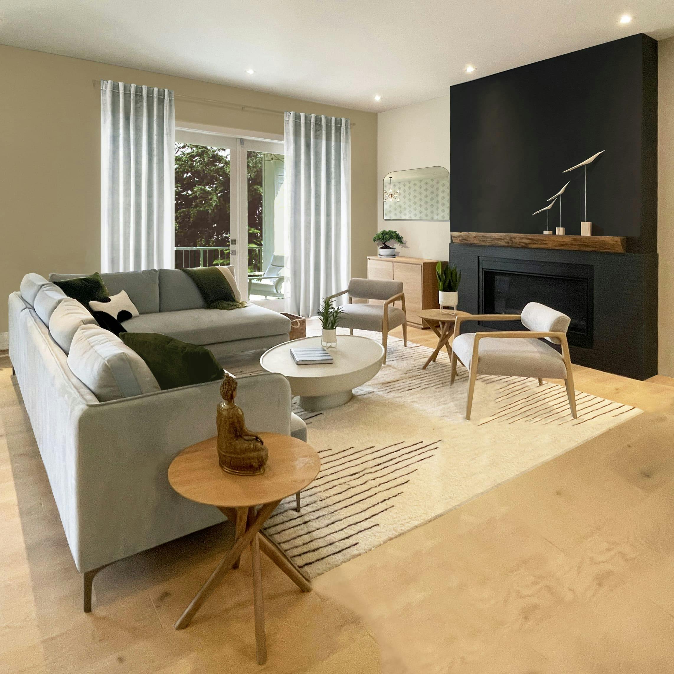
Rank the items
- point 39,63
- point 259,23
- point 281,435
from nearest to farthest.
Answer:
point 281,435 → point 259,23 → point 39,63

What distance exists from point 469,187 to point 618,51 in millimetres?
1767

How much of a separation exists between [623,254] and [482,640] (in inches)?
140

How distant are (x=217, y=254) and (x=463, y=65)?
3.16 meters

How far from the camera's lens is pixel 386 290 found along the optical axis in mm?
5211

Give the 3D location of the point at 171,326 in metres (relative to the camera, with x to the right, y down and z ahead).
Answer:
(-1.27, -0.08, 4.21)

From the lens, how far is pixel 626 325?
4297mm

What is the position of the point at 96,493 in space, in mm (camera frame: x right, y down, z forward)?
(-726, 472, 1646)

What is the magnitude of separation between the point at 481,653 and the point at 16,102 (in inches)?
209

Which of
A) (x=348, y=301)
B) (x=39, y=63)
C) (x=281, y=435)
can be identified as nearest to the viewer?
(x=281, y=435)

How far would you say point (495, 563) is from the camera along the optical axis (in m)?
1.98

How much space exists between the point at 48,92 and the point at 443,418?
439 centimetres

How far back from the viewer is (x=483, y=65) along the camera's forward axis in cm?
499

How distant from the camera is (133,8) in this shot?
3770 millimetres

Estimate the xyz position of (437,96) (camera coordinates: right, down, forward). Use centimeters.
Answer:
(112, -269, 611)

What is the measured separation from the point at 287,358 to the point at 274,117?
12.2 feet

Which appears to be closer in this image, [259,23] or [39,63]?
[259,23]

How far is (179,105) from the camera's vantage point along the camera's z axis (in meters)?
5.50

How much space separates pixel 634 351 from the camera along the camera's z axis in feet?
14.0

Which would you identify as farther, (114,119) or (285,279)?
(285,279)

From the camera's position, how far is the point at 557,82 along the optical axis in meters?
4.71

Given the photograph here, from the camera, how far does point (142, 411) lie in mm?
1695

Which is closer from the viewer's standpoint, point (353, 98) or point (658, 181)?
point (658, 181)
